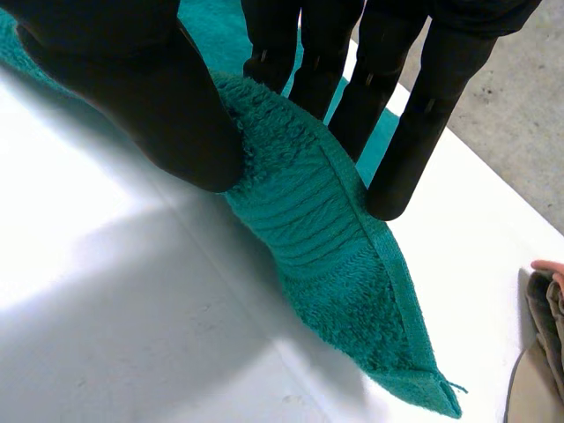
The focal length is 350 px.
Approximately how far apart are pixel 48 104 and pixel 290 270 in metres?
0.142

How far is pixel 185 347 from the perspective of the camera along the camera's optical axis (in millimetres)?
129

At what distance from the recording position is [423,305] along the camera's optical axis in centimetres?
22.2

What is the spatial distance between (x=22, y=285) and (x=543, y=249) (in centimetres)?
51.3

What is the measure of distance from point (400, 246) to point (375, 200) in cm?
14.9

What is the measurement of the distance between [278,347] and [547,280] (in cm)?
27.6

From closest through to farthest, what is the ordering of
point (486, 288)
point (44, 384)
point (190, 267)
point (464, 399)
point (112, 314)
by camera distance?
point (44, 384), point (112, 314), point (190, 267), point (464, 399), point (486, 288)

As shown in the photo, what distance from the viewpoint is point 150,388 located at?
115 mm

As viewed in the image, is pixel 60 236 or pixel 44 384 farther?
pixel 60 236

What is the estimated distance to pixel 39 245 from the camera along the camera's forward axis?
4.96 inches

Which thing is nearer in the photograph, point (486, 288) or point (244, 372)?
point (244, 372)

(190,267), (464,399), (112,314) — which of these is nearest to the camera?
(112,314)

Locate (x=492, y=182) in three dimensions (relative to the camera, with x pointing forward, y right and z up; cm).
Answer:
(50.2, 31.0, 3.8)

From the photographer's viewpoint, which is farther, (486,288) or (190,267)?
(486,288)

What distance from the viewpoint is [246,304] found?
0.155 m

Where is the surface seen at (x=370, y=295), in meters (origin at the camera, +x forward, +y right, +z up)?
(0.124, 0.033, -0.031)

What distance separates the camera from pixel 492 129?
54.2cm

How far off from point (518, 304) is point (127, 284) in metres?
0.308

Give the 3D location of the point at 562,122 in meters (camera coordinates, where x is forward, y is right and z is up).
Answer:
(0.489, 0.403, 0.123)

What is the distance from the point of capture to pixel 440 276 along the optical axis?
253 millimetres

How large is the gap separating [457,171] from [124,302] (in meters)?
0.434

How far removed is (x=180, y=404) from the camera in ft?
0.382

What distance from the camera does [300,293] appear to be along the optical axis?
0.142 metres
